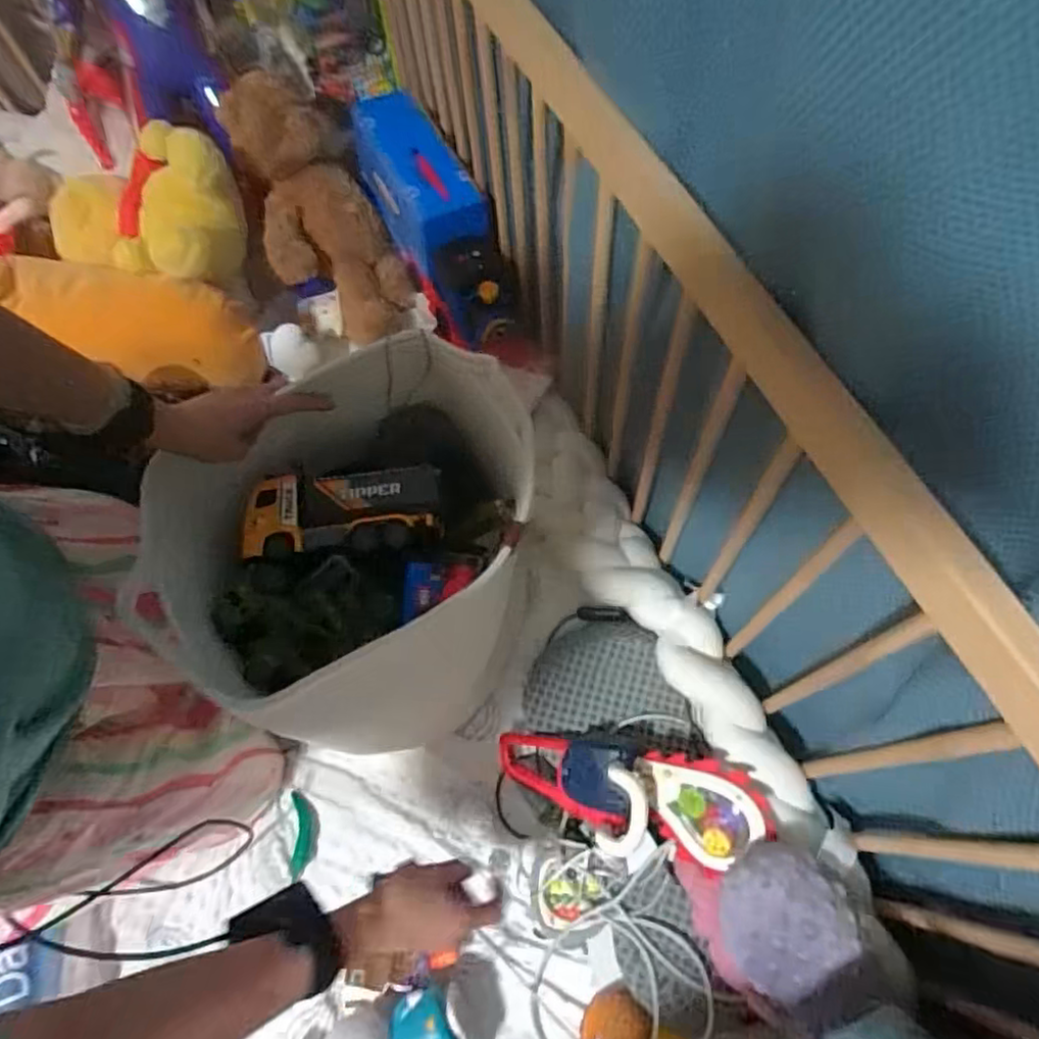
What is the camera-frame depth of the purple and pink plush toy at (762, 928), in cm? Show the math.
Edge pixels: (752, 844), (815, 1038)
True span across the view ~ 18.2 cm
Span in pixels = sqrt((815 - 752)**2 + (1038 - 844)**2) = 204 px
Focal length ~ 660 px
Depth = focal length * true span / span in pixels = 660 * 18.2 / 204 = 58.9 cm
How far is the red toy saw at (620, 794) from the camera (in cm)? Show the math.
Edge pixels: (504, 774), (777, 819)
True span across the view ~ 29.0 cm
Span in pixels = sqrt((777 - 504)**2 + (819 - 774)**2) = 277 px
Depth = focal length * true span / span in pixels = 660 * 29.0 / 277 = 69.1 cm
